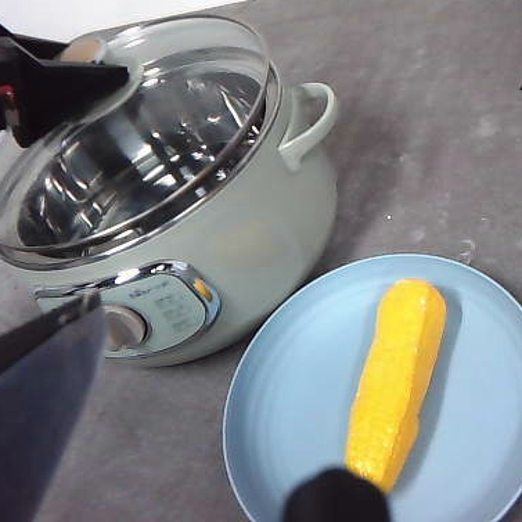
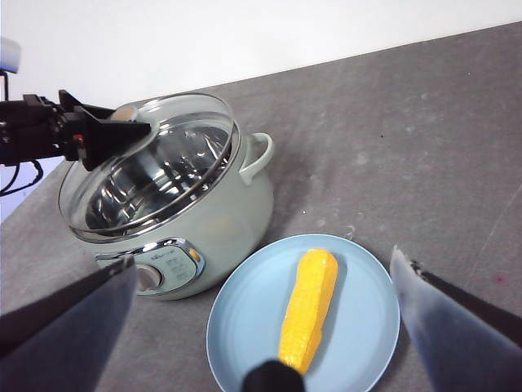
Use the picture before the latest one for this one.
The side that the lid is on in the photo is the left.
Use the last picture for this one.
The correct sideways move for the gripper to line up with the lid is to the left.
